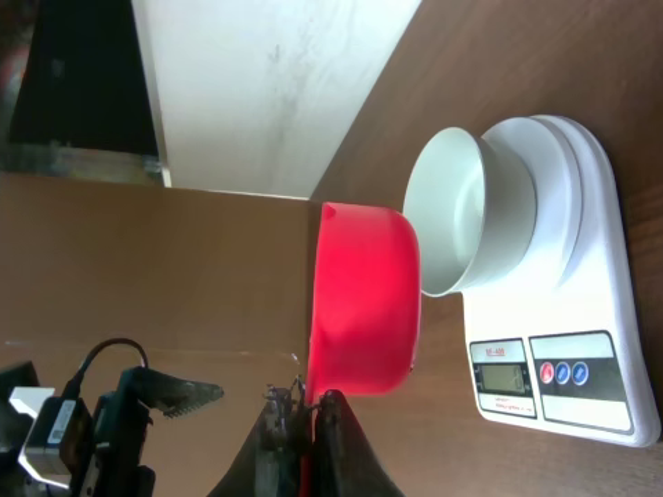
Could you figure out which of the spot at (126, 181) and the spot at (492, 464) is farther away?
the spot at (126, 181)
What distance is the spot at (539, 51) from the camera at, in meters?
0.364 metres
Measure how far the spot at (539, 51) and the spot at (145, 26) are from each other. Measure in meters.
0.558 metres
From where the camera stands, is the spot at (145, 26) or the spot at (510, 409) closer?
the spot at (510, 409)
